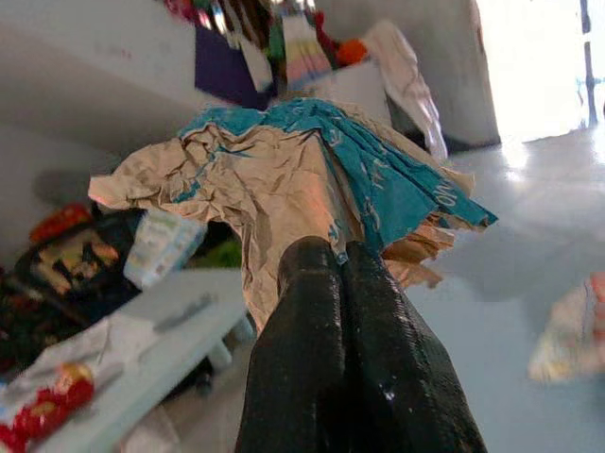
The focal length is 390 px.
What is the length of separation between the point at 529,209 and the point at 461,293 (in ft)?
0.583

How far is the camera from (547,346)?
254 mm

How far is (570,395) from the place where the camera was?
0.218 meters

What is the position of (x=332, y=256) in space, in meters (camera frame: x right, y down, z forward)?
(0.006, 0.007, 0.089)

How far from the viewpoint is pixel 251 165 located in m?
0.143

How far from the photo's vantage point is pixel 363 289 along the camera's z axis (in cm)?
7.4

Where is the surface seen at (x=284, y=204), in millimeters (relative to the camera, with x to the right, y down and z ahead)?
(-7, -7, 129)

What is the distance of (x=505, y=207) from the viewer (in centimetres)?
46.3

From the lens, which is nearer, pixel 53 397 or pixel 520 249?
pixel 520 249

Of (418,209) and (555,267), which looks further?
(555,267)

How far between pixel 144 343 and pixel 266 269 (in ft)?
3.275

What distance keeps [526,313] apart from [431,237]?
8.22 inches

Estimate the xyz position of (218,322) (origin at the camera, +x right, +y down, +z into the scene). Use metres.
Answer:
(-0.219, 0.246, 0.984)

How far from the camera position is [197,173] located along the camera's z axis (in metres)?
0.154

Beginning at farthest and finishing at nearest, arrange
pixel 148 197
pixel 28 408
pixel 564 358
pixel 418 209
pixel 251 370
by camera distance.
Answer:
1. pixel 28 408
2. pixel 564 358
3. pixel 148 197
4. pixel 418 209
5. pixel 251 370

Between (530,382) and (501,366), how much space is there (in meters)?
0.020

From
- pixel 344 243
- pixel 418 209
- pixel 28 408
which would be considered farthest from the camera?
pixel 28 408

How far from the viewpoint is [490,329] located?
0.286 meters

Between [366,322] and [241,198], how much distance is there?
88 millimetres

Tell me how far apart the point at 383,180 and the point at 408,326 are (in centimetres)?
7.4

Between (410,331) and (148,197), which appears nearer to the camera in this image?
(410,331)

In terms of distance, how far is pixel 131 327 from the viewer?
1.105 m

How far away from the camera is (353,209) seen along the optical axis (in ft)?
0.415
